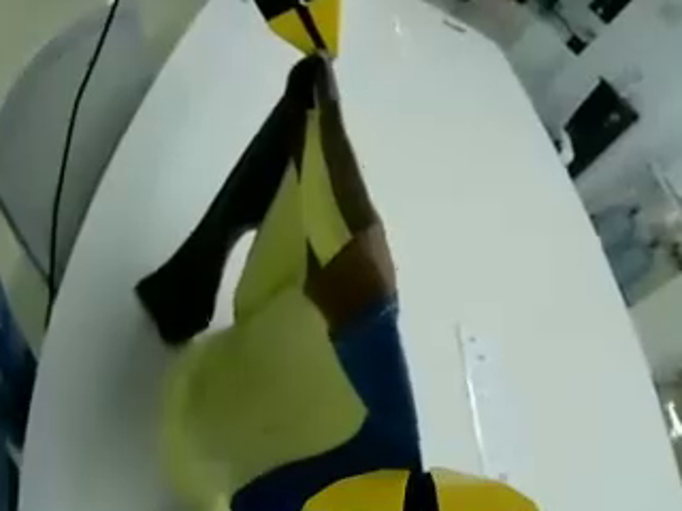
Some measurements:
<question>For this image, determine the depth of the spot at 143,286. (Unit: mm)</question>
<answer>509</answer>
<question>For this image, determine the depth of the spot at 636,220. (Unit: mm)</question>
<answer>2413</answer>
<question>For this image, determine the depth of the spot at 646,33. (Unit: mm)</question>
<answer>2384</answer>
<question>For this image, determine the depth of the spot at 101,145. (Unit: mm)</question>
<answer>587</answer>
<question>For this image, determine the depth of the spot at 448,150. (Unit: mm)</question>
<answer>1032</answer>
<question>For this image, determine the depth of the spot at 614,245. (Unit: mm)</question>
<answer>2443</answer>
